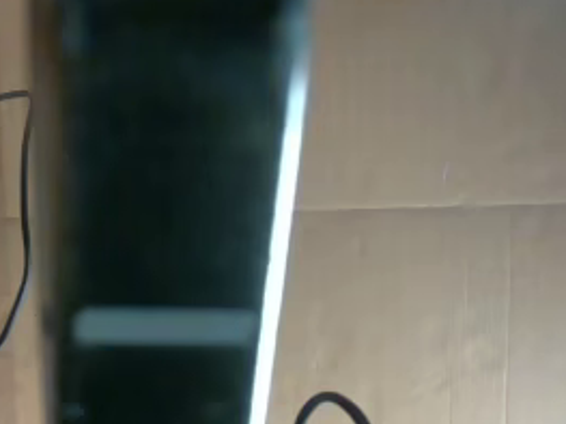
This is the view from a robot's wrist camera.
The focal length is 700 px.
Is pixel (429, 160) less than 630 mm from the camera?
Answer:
No.
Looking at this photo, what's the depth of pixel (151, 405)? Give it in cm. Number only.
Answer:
5.0
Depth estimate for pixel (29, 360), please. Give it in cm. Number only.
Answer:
94.7
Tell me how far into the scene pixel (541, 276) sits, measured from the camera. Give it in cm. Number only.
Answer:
98.8
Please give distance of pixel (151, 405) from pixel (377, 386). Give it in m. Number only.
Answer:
0.965
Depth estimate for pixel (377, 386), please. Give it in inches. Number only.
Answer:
38.6
